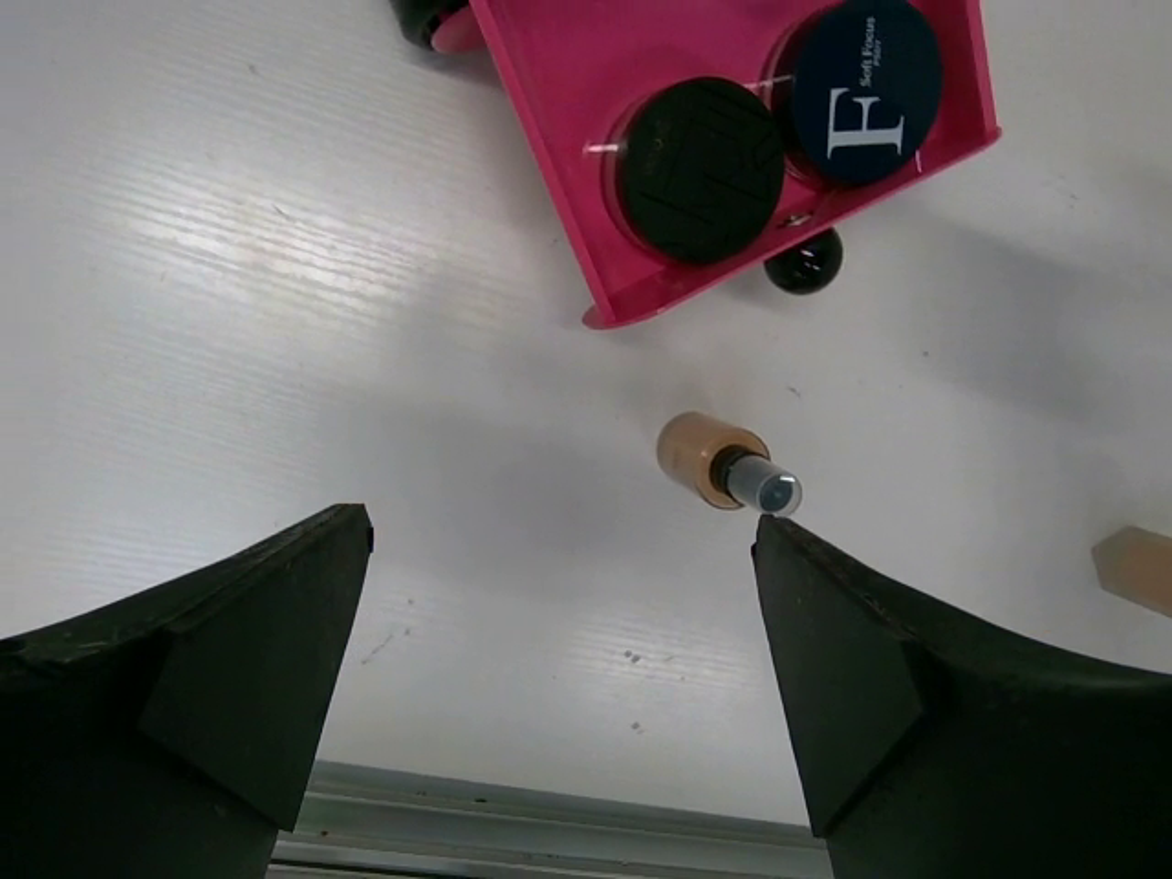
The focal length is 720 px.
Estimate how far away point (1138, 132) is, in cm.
38.4
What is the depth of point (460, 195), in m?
0.315
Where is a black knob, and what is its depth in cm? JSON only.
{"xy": [808, 266], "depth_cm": 27.3}
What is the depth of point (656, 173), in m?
0.245
